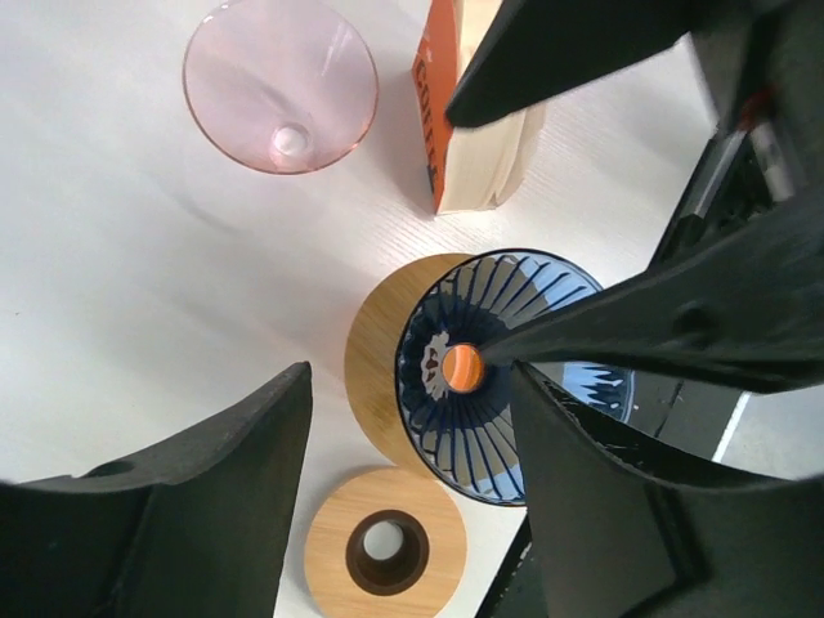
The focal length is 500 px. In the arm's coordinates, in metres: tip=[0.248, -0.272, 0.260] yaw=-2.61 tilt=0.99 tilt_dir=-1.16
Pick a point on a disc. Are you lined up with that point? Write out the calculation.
Disc: at (413, 582)
Spot straight below the gripper: (392, 370)
Error right in the image ≈ 0.040 m
Error up in the image ≈ -0.157 m
Image right, in the arm's axes = (cos(yaw), sin(yaw)) = (cos(-2.61), sin(-2.61)) = (-0.862, -0.507)
Image up, in the arm's axes = (-sin(yaw), cos(yaw)) = (0.507, -0.862)
Move = error right · image right + error up · image up = 0.040 · (-0.862, -0.507) + (-0.157) · (0.507, -0.862) = (-0.114, 0.115) m
Target = tip + move = (0.248, -0.272) + (-0.114, 0.115) = (0.134, -0.157) m
Distance to move = √((-0.114)² + 0.115²) = 0.162 m
Lined up (within 0.02 m)? 0.162 ≥ 0.02, so no
